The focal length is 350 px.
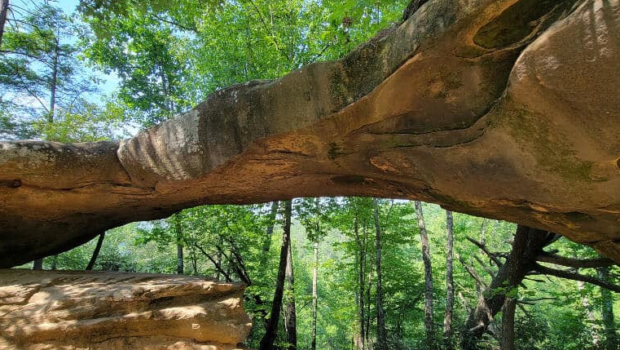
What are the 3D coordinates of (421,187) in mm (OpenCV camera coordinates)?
(1605, 175, 5096)

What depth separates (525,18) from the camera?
3.02m

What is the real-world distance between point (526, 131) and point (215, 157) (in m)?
3.66

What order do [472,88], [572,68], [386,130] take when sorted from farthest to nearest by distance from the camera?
[386,130] > [472,88] > [572,68]

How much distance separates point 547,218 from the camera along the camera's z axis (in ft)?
15.5

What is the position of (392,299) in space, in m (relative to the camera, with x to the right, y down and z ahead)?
(3.52, 5.35, 15.15)

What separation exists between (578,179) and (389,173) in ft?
6.94

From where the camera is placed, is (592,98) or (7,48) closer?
(592,98)

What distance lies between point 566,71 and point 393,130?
6.10 feet

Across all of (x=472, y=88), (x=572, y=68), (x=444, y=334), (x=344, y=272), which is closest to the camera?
(x=572, y=68)

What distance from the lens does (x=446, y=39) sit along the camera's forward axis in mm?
3251

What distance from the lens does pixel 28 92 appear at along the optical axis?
16.1 m

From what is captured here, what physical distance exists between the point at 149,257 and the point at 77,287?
1633 centimetres

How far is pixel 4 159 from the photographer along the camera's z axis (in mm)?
5118

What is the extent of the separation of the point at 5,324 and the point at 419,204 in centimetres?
1059

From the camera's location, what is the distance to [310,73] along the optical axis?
4156mm

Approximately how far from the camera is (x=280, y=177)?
18.2 feet

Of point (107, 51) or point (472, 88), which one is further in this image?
point (107, 51)

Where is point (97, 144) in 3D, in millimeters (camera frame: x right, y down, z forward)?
(-3414, -485, 5593)

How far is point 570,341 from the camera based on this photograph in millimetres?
10312

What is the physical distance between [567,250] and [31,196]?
62.4ft

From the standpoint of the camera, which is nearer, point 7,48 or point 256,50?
point 256,50

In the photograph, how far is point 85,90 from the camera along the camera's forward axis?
18251mm
